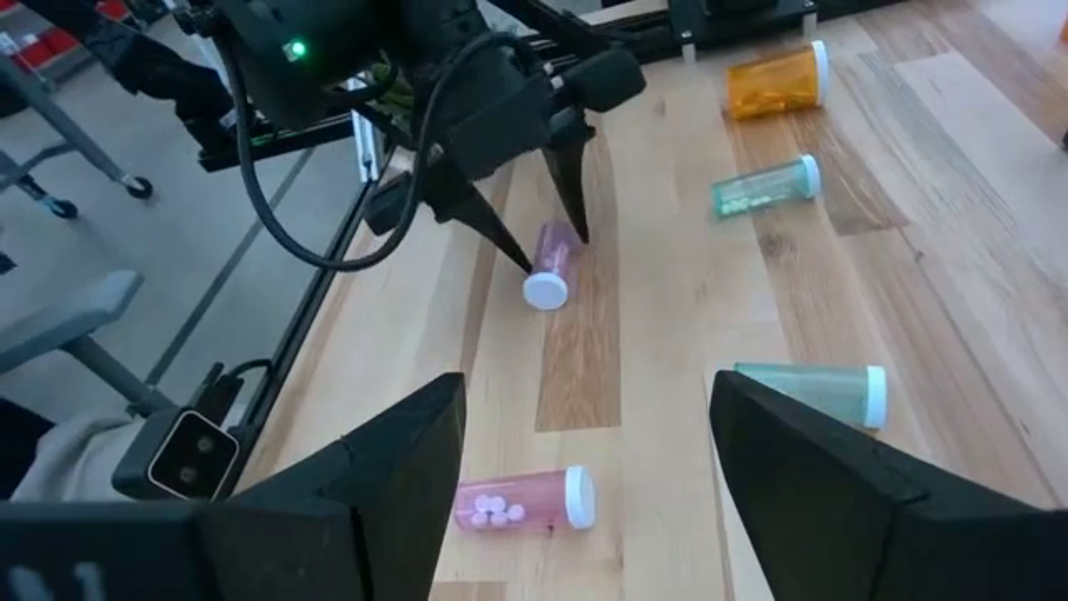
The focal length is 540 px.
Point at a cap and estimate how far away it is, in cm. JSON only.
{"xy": [579, 498], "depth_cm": 23.4}
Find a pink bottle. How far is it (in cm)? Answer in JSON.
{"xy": [536, 501], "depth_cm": 24.4}
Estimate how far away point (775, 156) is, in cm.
38.4
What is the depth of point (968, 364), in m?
0.245
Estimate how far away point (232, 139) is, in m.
0.642
